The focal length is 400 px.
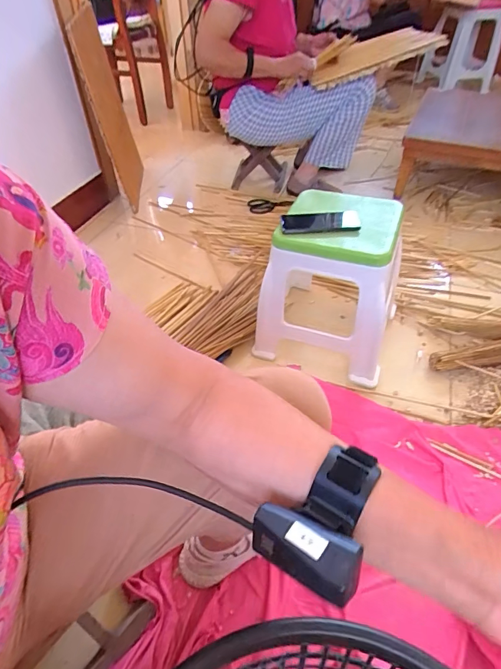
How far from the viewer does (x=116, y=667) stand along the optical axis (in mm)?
572

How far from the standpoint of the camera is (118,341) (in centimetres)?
24.9

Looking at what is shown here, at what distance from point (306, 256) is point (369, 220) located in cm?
20.8

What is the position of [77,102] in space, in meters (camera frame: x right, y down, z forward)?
(-0.580, -0.778, 1.355)

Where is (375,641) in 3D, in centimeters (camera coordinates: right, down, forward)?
(13.5, 33.3, 43.8)

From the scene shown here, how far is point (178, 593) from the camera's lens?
2.138ft

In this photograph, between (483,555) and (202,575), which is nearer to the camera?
(483,555)

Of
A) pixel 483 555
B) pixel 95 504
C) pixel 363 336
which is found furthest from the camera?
pixel 363 336

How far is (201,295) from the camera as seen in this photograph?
1199mm

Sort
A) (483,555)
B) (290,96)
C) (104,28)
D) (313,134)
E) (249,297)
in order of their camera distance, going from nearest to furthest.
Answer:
(483,555), (249,297), (290,96), (313,134), (104,28)

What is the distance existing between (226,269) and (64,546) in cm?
99.6

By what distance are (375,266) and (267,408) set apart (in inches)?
21.78

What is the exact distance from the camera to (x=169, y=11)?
192.2cm

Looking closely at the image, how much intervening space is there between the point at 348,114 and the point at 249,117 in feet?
1.17

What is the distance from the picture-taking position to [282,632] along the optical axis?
445 millimetres

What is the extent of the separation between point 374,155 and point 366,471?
2164 millimetres

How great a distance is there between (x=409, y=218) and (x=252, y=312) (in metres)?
0.83

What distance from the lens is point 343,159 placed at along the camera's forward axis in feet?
5.36

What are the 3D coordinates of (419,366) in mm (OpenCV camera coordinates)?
(420, 80, 1005)

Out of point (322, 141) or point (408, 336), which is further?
point (322, 141)

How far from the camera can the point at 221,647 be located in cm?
42.9

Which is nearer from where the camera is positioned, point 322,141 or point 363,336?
point 363,336

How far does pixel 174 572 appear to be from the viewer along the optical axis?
674 mm
